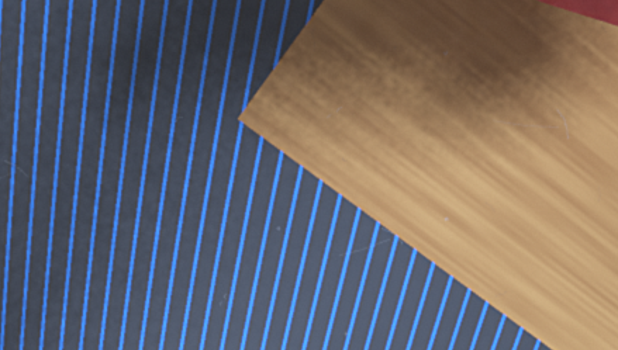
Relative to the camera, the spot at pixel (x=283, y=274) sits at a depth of 285 mm.
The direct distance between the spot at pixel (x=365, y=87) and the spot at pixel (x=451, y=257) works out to 81 mm.
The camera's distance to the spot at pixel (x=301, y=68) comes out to 265 mm.
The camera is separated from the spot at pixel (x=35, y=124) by 263 mm.
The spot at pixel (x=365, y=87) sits 268 mm from the camera.
